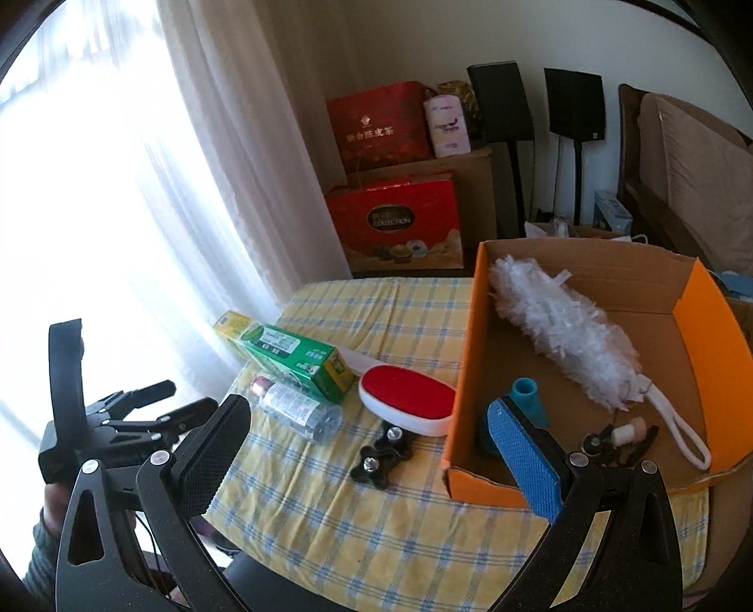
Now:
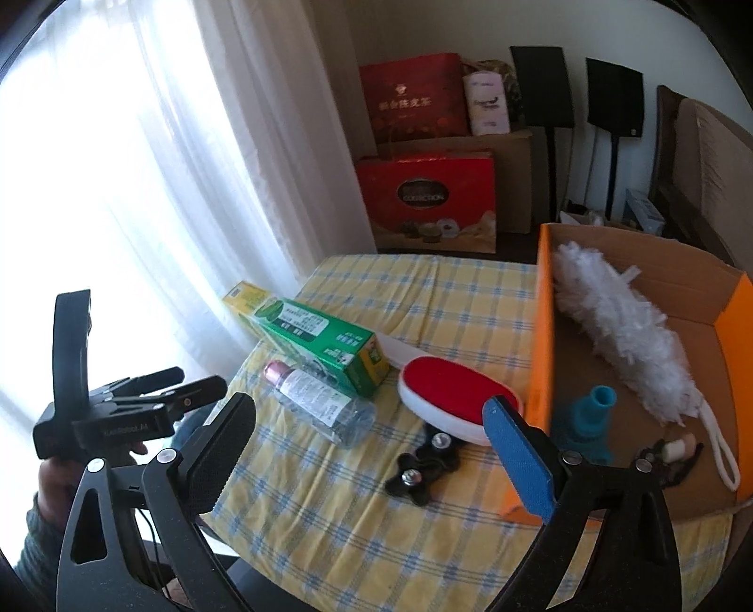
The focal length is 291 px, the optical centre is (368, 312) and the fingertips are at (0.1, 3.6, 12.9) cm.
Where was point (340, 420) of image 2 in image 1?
[312, 421]
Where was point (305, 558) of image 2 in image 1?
[288, 538]
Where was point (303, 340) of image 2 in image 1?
[280, 357]
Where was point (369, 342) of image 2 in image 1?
[331, 356]
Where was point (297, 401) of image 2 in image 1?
[277, 408]
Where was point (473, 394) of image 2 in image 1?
[423, 394]
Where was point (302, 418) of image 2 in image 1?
[283, 422]
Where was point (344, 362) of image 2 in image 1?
[311, 373]
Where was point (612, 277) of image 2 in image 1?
[543, 282]
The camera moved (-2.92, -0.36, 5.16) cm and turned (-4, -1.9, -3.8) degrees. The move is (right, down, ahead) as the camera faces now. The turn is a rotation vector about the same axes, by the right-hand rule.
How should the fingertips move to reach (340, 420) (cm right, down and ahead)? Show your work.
Same point in image 1: (312, 421)
Lens distortion: too large to triangulate
Depth ≈ 21.3 cm
Right of the camera ≈ -2.2 cm
Down from the camera ≈ 8.3 cm
Offset = (right, down, depth) - fingertips = (-2.2, 8.3, 21.3) - (0.1, 3.6, 12.9) = (-2.3, 4.7, 8.4) cm
Between the fingers? no
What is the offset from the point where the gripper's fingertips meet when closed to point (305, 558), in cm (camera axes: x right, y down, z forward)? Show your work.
Same point in image 1: (288, 538)
Lens distortion: too large to triangulate
Depth ≈ 15.8 cm
Right of the camera ≈ -4.8 cm
Down from the camera ≈ 18.7 cm
Offset = (right, down, depth) - fingertips = (-4.8, 18.7, 15.8) - (0.1, 3.6, 12.9) = (-4.9, 15.1, 2.9) cm
Between the fingers? no
